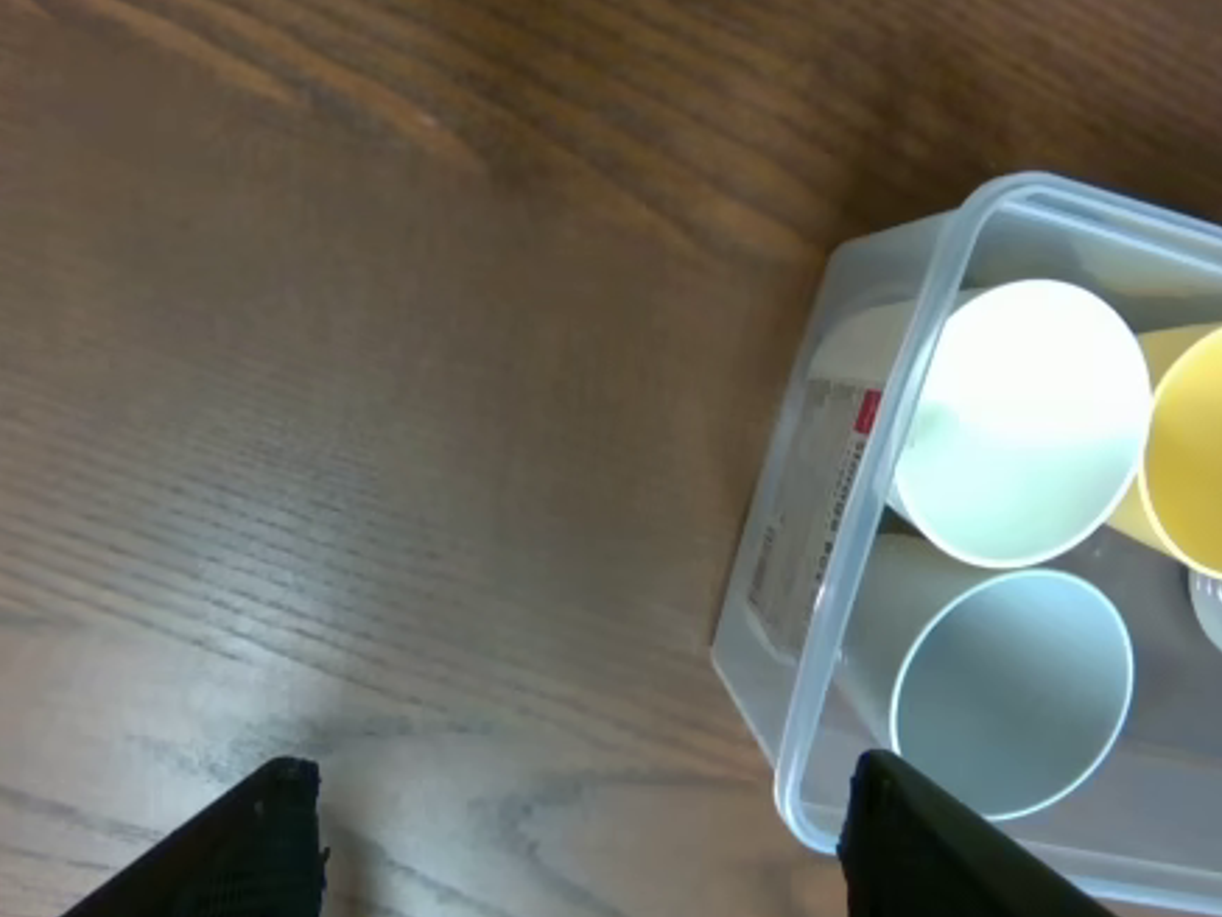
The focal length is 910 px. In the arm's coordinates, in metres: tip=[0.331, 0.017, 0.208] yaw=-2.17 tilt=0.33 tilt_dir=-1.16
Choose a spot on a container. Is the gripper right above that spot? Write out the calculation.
Container: pixel (837, 538)
Where the gripper would land: (444, 465)
Error right in the image ≈ 0.095 m
Error up in the image ≈ -0.005 m
Image right, in the arm's axes = (cos(yaw), sin(yaw)) = (cos(-2.17), sin(-2.17)) = (-0.564, -0.826)
Image up, in the arm's axes = (-sin(yaw), cos(yaw)) = (0.826, -0.564)
Move = error right * image right + error up * image up = 0.095 * (-0.564, -0.826) + (-0.005) * (0.826, -0.564) = (-0.058, -0.076) m
Target = tip + move = (0.331, 0.017) + (-0.058, -0.076) = (0.273, -0.059) m
Length of the move = sqrt((-0.058)^2 + (-0.076)^2) = 0.096 m
Lined up (within 0.02 m)? 0.096 >= 0.02, so no
